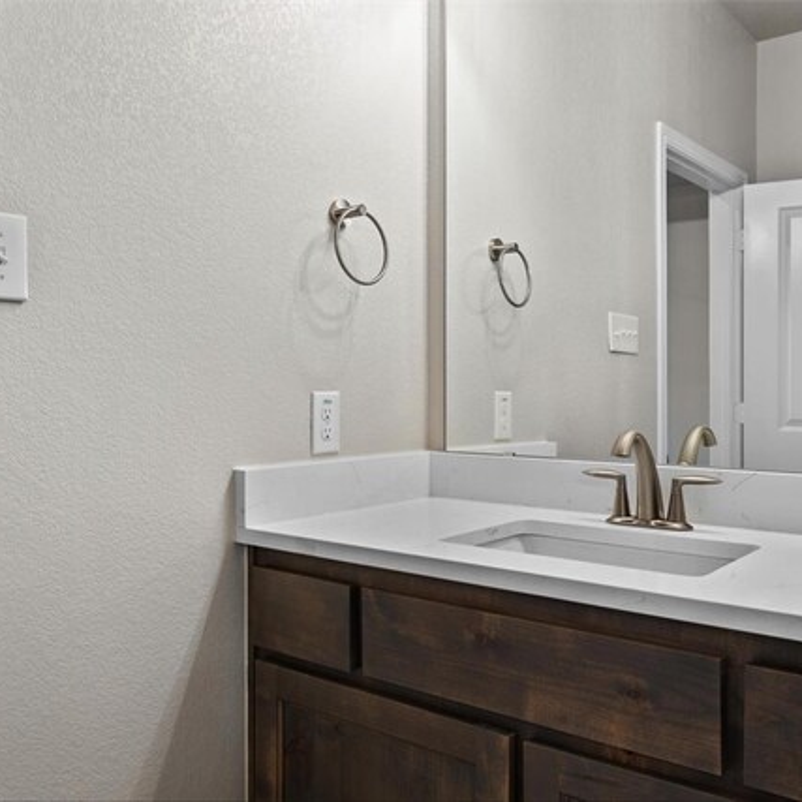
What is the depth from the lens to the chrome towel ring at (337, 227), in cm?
158.2
